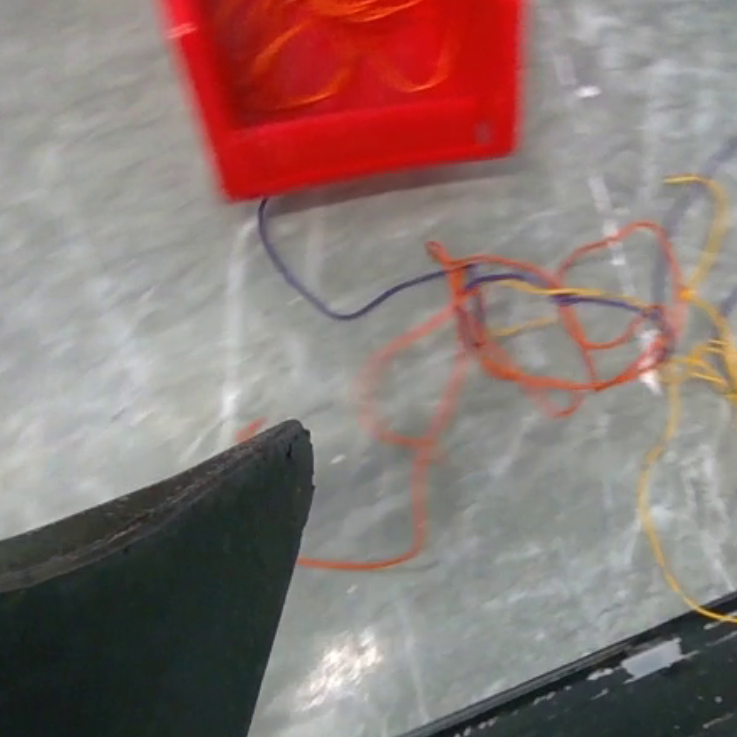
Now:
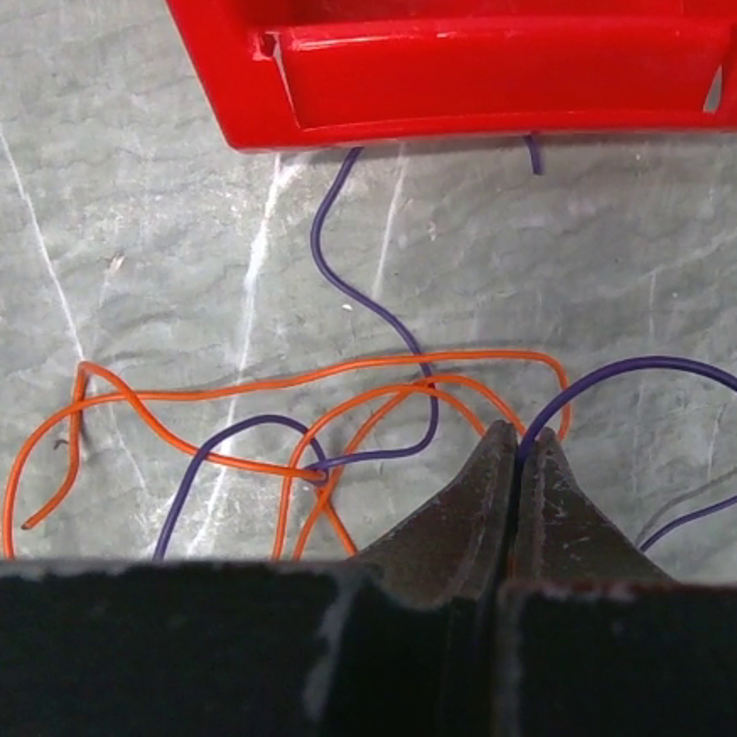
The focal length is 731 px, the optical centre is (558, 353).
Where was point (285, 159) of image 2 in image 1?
[245, 219]
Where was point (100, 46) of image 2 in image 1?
[128, 171]
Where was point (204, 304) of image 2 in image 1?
[205, 312]
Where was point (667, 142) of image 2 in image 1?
[470, 179]
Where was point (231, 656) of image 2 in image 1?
on the gripper
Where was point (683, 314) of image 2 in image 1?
[504, 275]
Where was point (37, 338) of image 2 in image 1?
[100, 347]
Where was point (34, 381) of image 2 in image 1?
[99, 376]
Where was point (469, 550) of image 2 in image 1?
on the gripper
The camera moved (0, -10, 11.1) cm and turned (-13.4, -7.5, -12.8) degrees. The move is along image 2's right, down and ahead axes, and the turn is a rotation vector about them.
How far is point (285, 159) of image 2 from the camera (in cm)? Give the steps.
Match in image 1: (245, 219)
Lens distortion: small
Corrected for the turn = (245, 219) rotated by (13.4, 7.5, 12.8) degrees = (389, -18)
Disparity in y = -18 − 159 = -177 px
Pixels from centre = -18 − 353 = -371 px
Depth = (focal length × move down − pixels from centre × move ahead) ÷ disparity = (731 × (-10) − (-371) × 11.1) ÷ (-177) = (-7310 − (-4118.1)) ÷ (-177) = -3191.9 ÷ (-177) = 18.0 cm
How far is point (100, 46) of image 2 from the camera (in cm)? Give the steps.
Match in image 1: (128, 171)
Lens distortion: small
Corrected for the turn = (128, 171) rotated by (13.4, 7.5, 12.8) degrees = (282, -93)
Disparity in x = 282 − 100 = 182 px
Pixels from centre = 282 − 558 = -276 px
Depth = (focal length × move right − pixels from centre × move ahead) ÷ disparity = (731 × 0 − (-276) × 11.1) ÷ 182 = (0 − (-3063.6)) ÷ 182 = 3063.6 ÷ 182 = 16.8 cm
